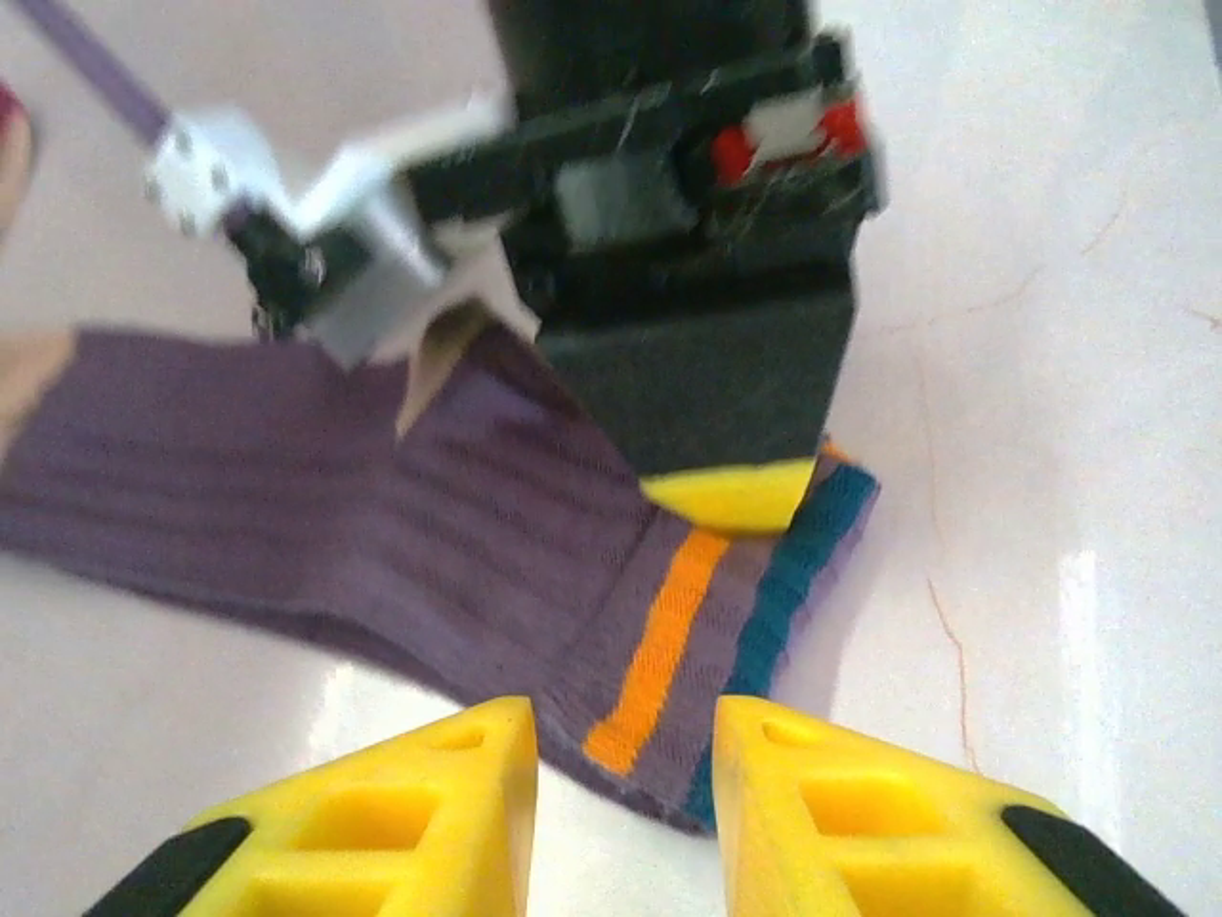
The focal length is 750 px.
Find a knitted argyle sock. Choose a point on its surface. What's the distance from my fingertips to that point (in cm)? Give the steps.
Where the fingertips would meet: pixel (624, 737), depth ≈ 9.4 cm
Knitted argyle sock: pixel (485, 553), depth ≈ 18.0 cm
Ahead = object depth - fingertip depth = 18.0 - 9.4 = 8.6 cm
Right of the fingertips ≈ -3.2 cm
Down from the fingertips ≈ -1.2 cm
Straight-line distance = √(ahead² + right² + down²) = √(8.6² + (-3.2)² + (-1.2)²) = 9.3 cm
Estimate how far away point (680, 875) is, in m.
0.155
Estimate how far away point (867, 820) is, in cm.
7.3
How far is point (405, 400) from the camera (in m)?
0.202
